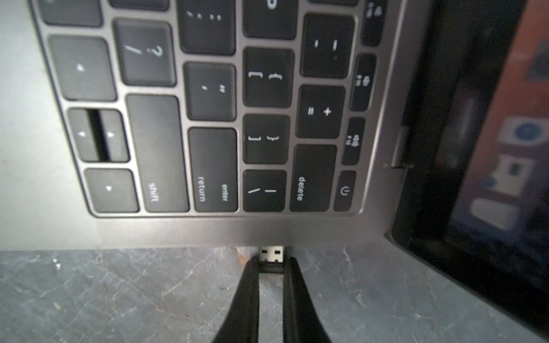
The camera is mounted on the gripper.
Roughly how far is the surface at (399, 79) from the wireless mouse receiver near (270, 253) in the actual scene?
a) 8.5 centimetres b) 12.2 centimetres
a
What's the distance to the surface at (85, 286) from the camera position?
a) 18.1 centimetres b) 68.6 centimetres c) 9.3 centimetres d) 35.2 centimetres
c
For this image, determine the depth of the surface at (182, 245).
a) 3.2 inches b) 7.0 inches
a
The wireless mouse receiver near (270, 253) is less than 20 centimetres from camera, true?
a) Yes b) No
a
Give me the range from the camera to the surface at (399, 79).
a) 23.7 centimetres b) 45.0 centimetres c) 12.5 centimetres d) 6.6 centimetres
d
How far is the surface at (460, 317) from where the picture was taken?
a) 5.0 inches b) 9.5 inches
a
